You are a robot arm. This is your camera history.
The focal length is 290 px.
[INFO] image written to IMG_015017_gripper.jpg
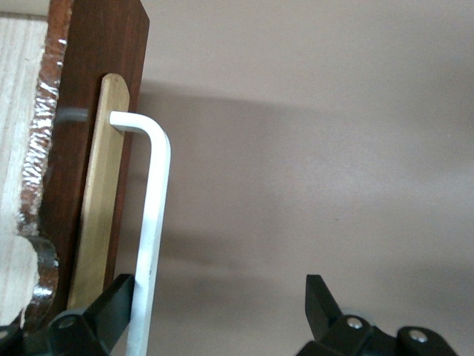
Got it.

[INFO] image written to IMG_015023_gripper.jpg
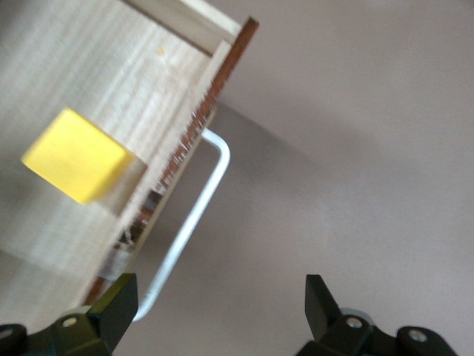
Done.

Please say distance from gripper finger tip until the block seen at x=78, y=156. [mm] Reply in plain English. The straight-line distance between the gripper tips and the block seen at x=78, y=156 is 134 mm.
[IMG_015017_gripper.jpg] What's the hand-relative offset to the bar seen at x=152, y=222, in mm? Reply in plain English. I can touch the bar seen at x=152, y=222 with my fingertips by moving 33 mm left, 43 mm up and 17 mm back.
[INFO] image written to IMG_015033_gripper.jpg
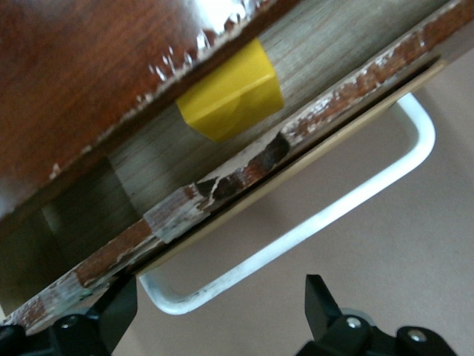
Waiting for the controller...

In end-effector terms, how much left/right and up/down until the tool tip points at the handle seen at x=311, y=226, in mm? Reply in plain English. You point straight at the handle seen at x=311, y=226 after moving 50 mm right and 38 mm up.
